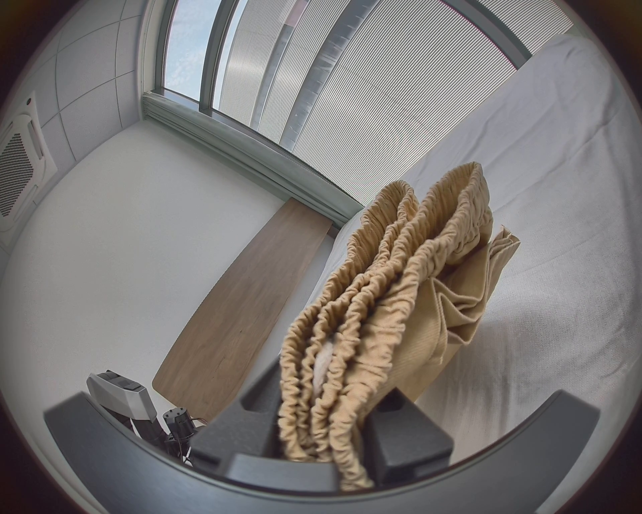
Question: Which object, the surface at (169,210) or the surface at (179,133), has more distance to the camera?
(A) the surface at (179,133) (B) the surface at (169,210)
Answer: A

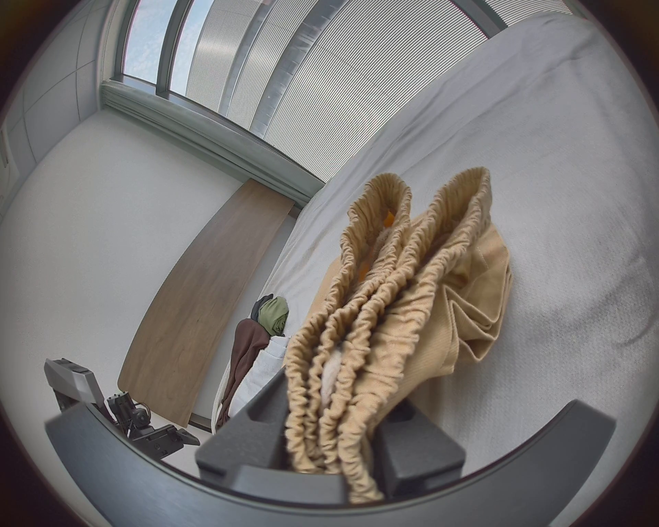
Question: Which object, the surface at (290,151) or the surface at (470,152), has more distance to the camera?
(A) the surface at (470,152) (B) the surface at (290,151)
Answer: B

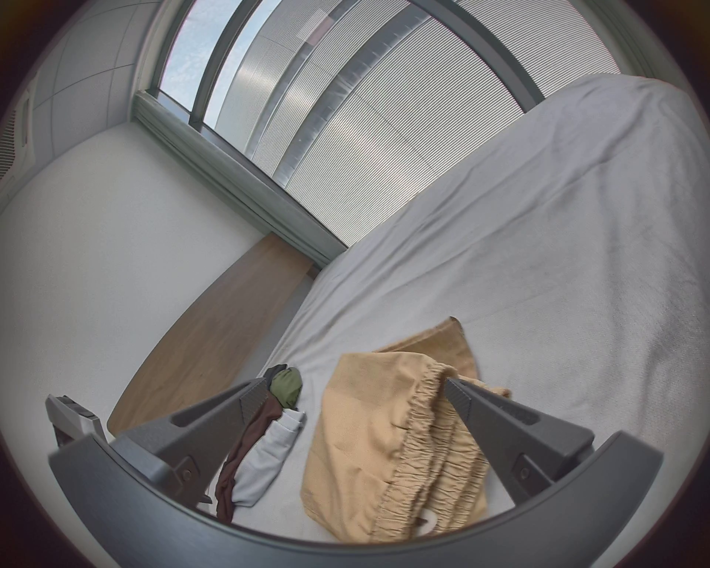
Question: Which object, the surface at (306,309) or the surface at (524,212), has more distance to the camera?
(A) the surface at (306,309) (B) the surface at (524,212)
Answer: A

